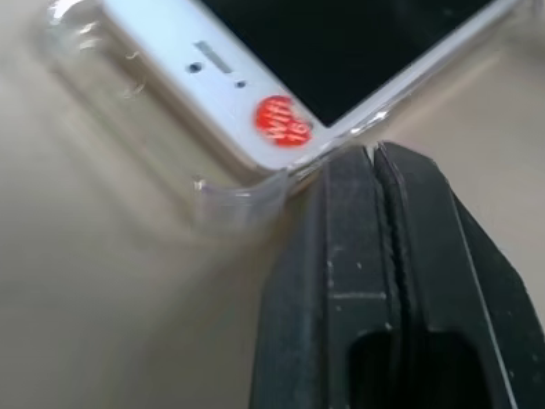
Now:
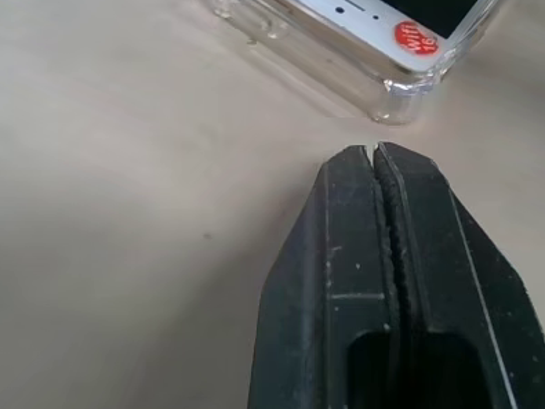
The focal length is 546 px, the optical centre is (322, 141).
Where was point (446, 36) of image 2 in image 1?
moved
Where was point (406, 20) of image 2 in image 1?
moved
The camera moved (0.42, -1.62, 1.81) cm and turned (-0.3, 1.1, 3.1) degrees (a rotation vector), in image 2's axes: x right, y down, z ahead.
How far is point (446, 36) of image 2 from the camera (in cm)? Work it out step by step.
Same point in image 1: it moved, so can't triangulate
Depth ~ 13.0 cm
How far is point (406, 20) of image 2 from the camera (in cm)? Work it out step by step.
Same point in image 1: it moved, so can't triangulate
Depth ~ 13.1 cm
